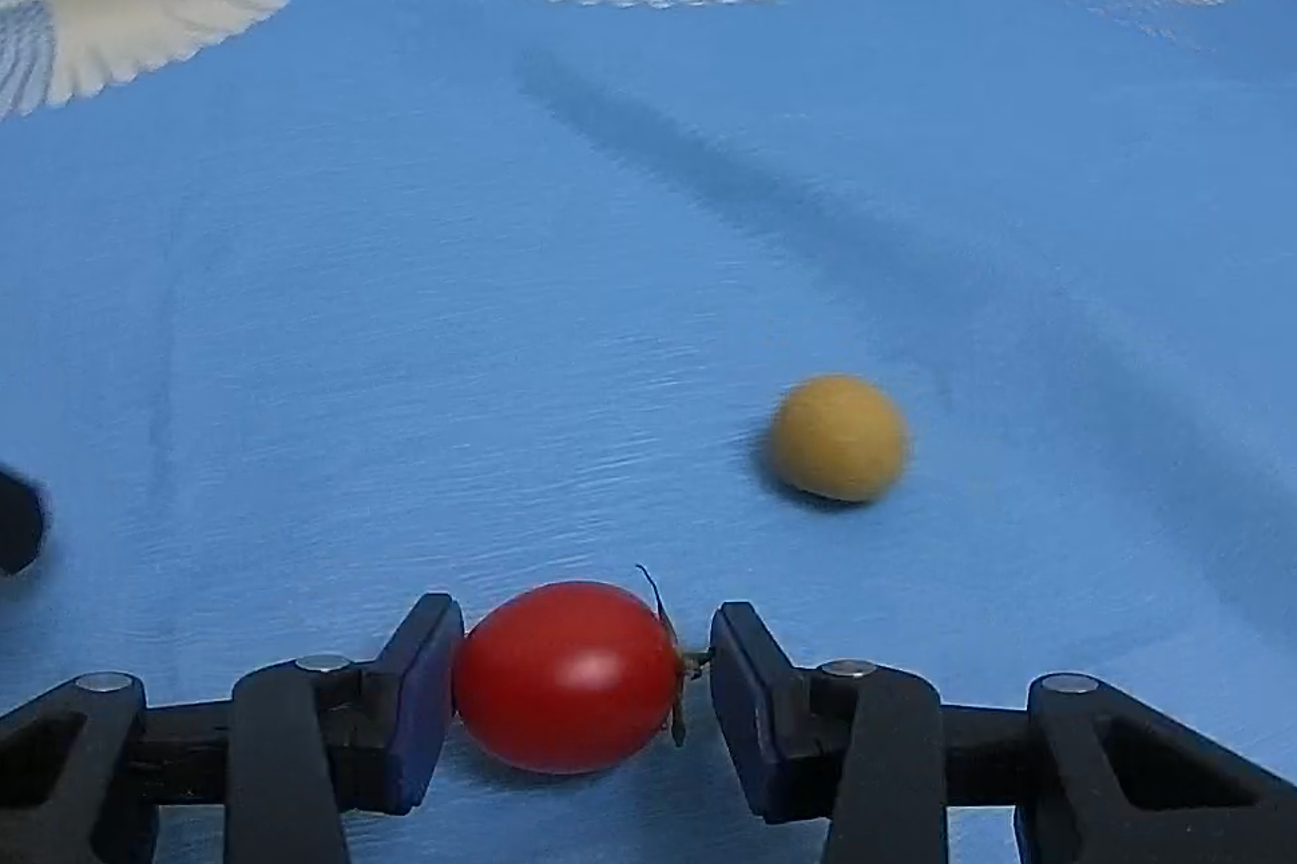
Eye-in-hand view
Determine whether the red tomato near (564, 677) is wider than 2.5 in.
no
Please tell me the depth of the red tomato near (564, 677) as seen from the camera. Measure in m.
about 0.127 m
